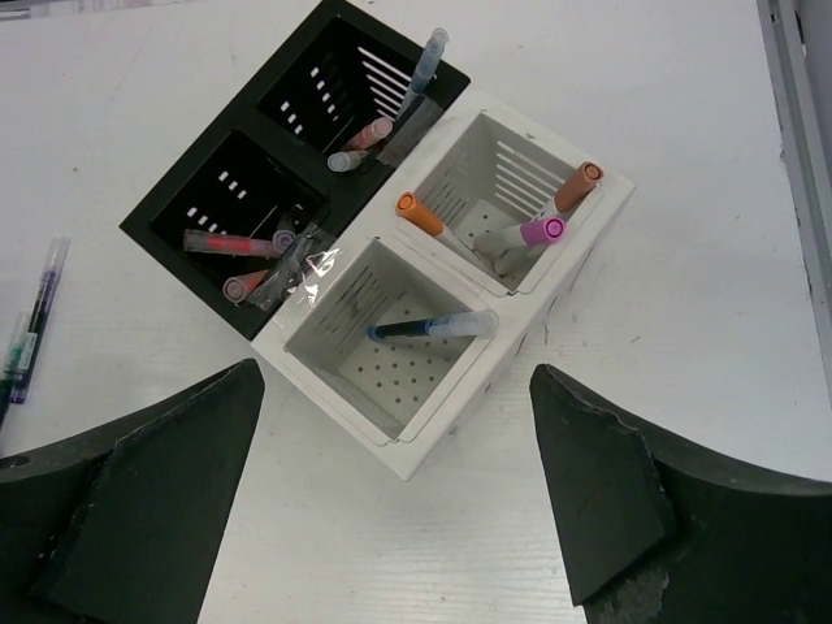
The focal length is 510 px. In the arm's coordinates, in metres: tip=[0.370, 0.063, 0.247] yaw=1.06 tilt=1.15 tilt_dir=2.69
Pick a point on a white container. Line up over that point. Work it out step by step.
White container: at (469, 382)
Going straight down, the gripper lands at: (429, 406)
Gap right in the image ≈ 0.019 m
Gap up in the image ≈ 0.011 m
Image right, in the arm's axes = (cos(yaw), sin(yaw)) = (cos(1.06), sin(1.06)) = (0.489, 0.872)
Image up, in the arm's axes = (-sin(yaw), cos(yaw)) = (-0.872, 0.489)
Move = gap right × image right + gap up × image up = 0.019 × (0.489, 0.872) + 0.011 × (-0.872, 0.489) = (0.000, 0.022) m
New position = tip + move = (0.370, 0.063) + (0.000, 0.022) = (0.370, 0.085) m
Length of the move = √(0.000² + 0.022²) = 0.022 m
Lined up before the move (within 0.02 m)? 0.022 ≥ 0.02, so no
